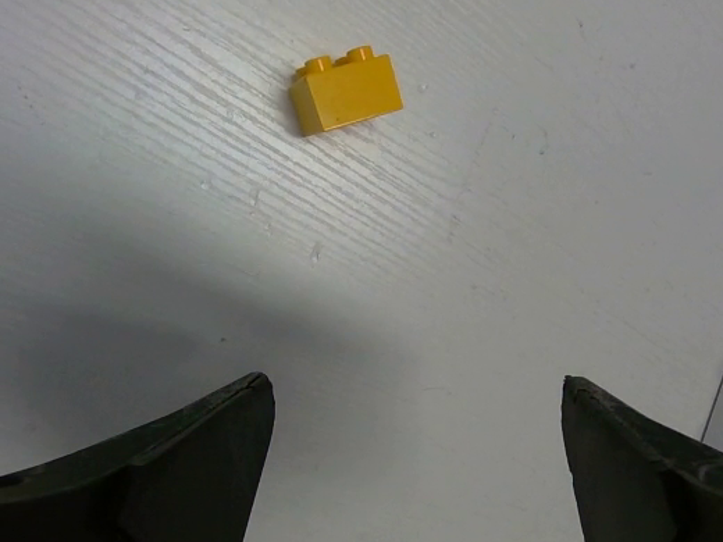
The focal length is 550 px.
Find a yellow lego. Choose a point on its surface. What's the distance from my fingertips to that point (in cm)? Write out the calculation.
Where the fingertips would meet: at (414, 387), depth: about 14.9 cm
Yellow lego: at (351, 91), depth: about 19.1 cm
Forward = object depth - fingertip depth = 19.1 - 14.9 = 4.2 cm
Right of the fingertips: about -2.4 cm
Down from the fingertips: about -10.0 cm
Total distance = sqrt(forward^2 + right^2 + down^2) = sqrt(4.2^2 + (-2.4)^2 + (-10.0)^2) = 11.1 cm
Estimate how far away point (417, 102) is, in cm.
23.4
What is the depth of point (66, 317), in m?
0.198
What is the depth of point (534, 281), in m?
0.282
